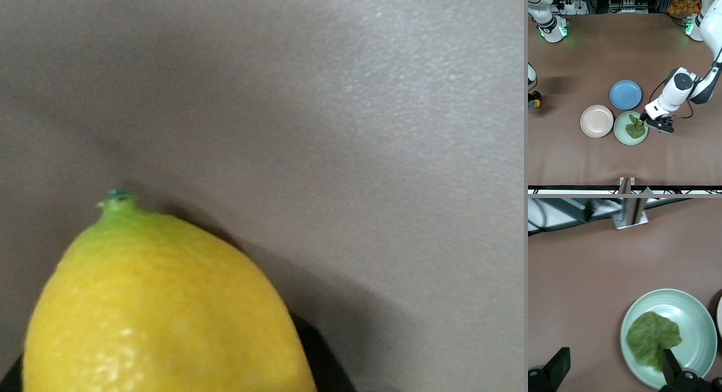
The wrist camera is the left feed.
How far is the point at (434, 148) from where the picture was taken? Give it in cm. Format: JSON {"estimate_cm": 13.2}
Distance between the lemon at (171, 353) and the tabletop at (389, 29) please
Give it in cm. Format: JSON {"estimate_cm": 8.7}
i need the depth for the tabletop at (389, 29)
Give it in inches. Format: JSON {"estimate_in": 4.9}
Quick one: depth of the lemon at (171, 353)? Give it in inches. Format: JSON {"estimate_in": 3.8}
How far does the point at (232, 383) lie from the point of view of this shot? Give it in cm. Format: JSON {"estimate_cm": 9.9}
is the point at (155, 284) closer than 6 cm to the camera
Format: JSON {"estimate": false}
